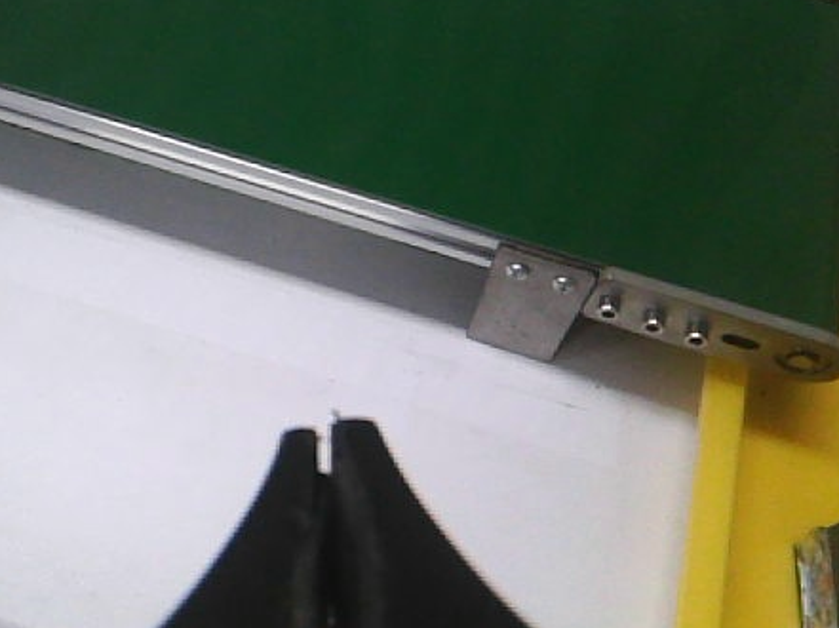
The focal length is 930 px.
<question>Tell me how far the end effector's fingertips are from the yellow tray seen at (780,469). Give it in cm. Answer in JSON.</question>
<answer>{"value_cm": 28.3}</answer>
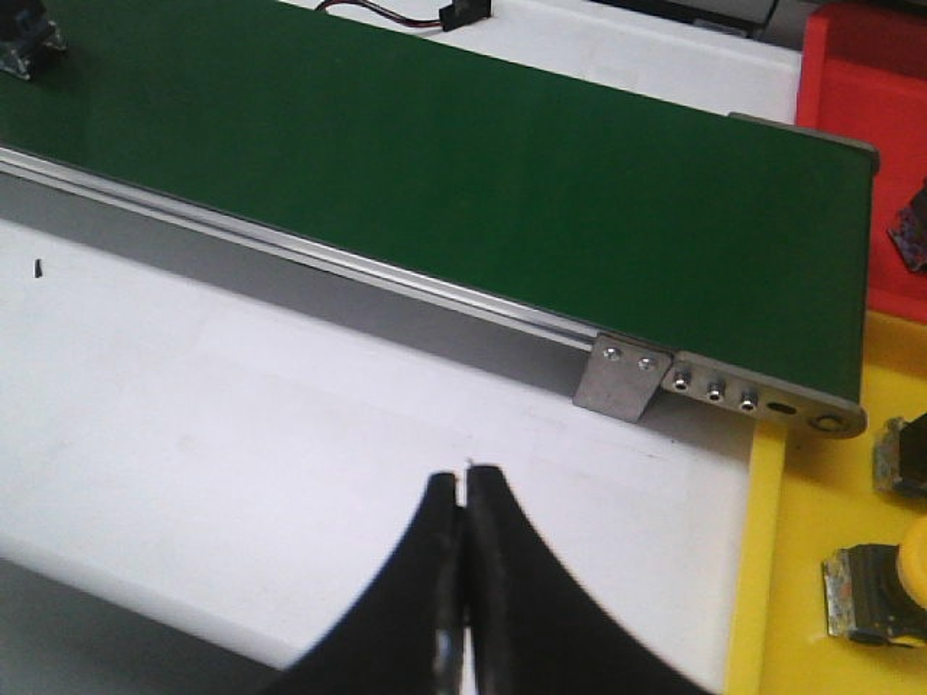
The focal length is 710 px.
<question>Tell me how far the end effector's fingertips are from the yellow tray seen at (816,506). Give it in cm. Answer in JSON.</question>
<answer>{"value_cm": 28.5}</answer>
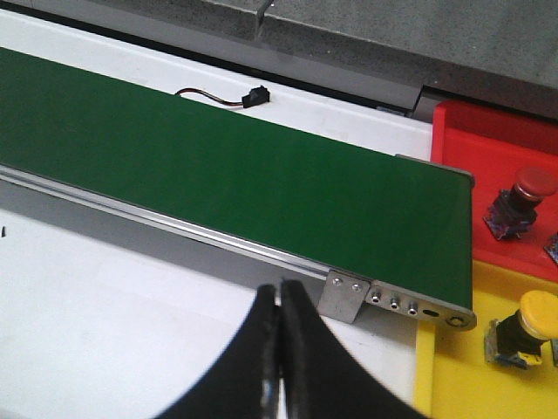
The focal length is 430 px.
<question>Tell me how far the end effector's fingertips are from the yellow button seen at (537,305). Give it in cm. Answer in JSON.</question>
<answer>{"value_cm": 28.5}</answer>
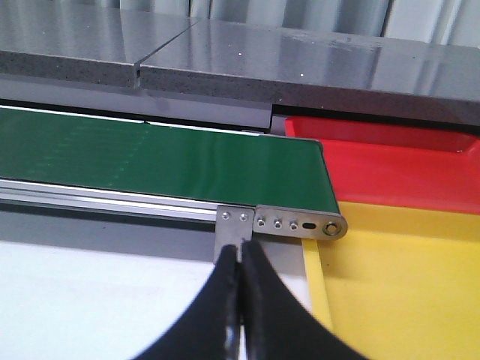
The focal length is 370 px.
<question>Tell me how far the end effector's fingertips are from the yellow tray seen at (395,290). Give it in cm. Answer in JSON.</question>
<answer>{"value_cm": 27.6}</answer>
